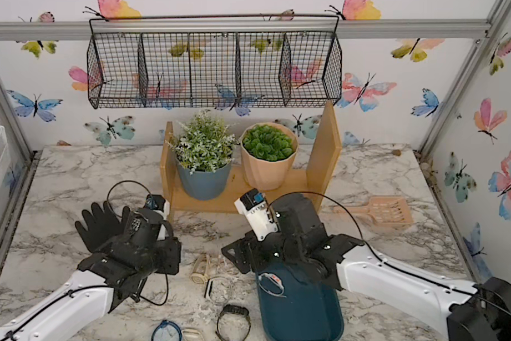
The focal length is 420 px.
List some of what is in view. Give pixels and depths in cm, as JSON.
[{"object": "black digital watch", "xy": [236, 308], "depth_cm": 87.4}, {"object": "blue round watch", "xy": [166, 336], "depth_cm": 89.0}, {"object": "green leafy plant", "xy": [202, 145], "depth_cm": 90.6}, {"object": "dark teal storage box", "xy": [314, 321], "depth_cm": 90.4}, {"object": "black and yellow work glove", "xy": [99, 227], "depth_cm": 105.4}, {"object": "blue plant pot", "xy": [206, 185], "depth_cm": 104.4}]
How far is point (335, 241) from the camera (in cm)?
66.0
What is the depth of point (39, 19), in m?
0.95
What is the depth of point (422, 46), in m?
1.01
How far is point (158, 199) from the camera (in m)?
0.78
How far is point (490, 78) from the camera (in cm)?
99.6
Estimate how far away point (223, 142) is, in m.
0.92
